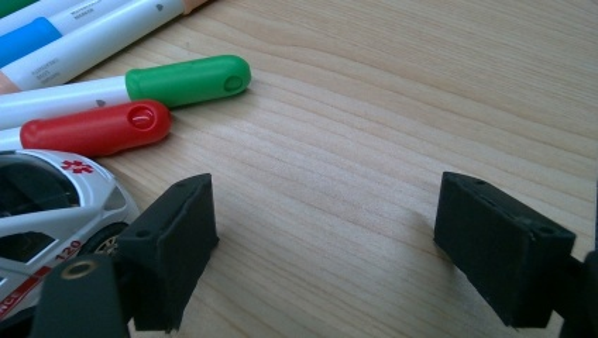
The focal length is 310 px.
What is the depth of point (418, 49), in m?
0.152
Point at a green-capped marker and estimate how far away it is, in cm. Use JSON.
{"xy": [212, 78], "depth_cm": 12.2}
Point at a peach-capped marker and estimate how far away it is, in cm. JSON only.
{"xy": [65, 58], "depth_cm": 13.1}
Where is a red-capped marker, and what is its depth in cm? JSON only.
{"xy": [98, 131], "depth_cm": 10.8}
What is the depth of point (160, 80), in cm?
11.9
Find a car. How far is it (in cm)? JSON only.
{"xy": [66, 204], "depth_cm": 8.6}
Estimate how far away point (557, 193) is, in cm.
11.4
